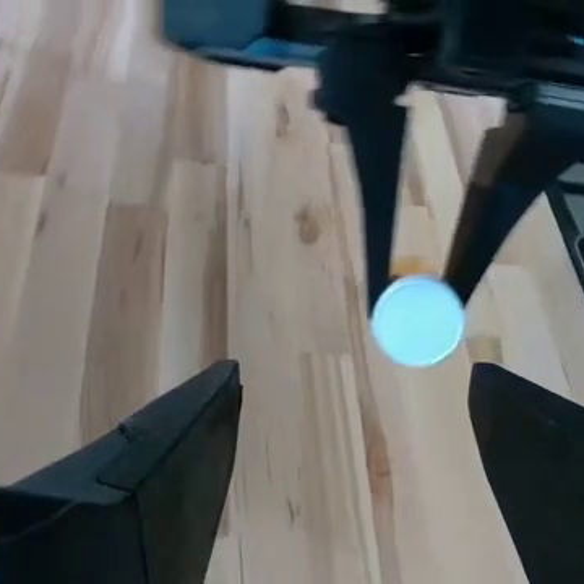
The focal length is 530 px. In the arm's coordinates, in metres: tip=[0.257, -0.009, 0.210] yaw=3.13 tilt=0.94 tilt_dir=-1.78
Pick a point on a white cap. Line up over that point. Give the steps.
White cap: at (417, 310)
Going straight down, the gripper lands at: (233, 541)
Error right in the image: about 0.024 m
Error up in the image: about 0.033 m
Image right, in the arm's axes = (cos(yaw), sin(yaw)) = (cos(3.13), sin(3.13)) = (-1.000, 0.012)
Image up, in the arm's axes = (-sin(yaw), cos(yaw)) = (-0.012, -1.000)
Move = error right * image right + error up * image up = 0.024 * (-1.000, 0.012) + 0.033 * (-0.012, -1.000) = (-0.024, -0.033) m
Goal = tip + move = (0.257, -0.009) + (-0.024, -0.033) = (0.233, -0.042) m
Distance to move = sqrt((-0.024)^2 + (-0.033)^2) = 0.041 m
Lined up before the move (within 0.02 m)? 0.041 >= 0.02, so no
